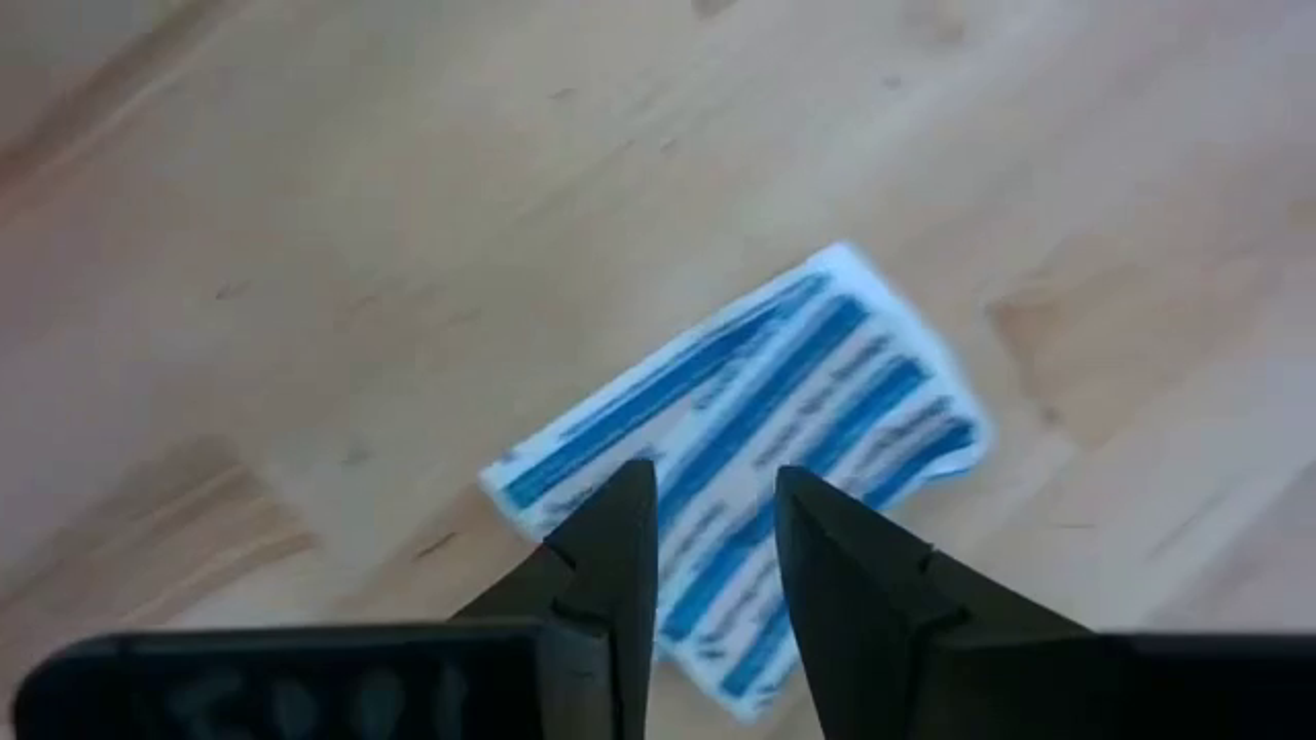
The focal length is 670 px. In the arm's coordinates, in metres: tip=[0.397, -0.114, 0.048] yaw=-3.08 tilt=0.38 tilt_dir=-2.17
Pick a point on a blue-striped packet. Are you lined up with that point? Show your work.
Blue-striped packet: pixel (852, 403)
Spot straight below the gripper: (681, 465)
Offset right in the picture ~ 0.037 m
Offset up in the picture ~ 0.013 m
Picture right, in the arm's axes = (cos(yaw), sin(yaw)) = (cos(-3.08), sin(-3.08)) = (-0.998, -0.062)
Picture up, in the arm's axes = (-sin(yaw), cos(yaw)) = (0.062, -0.998)
Move = offset right * picture right + offset up * picture up = 0.037 * (-0.998, -0.062) + 0.013 * (0.062, -0.998) = (-0.036, -0.015) m
Target = tip + move = (0.397, -0.114) + (-0.036, -0.015) = (0.361, -0.129) m
Distance to move = sqrt((-0.036)**2 + (-0.015)**2) = 0.039 m
Lined up (within 0.02 m)? 0.039 >= 0.02, so no
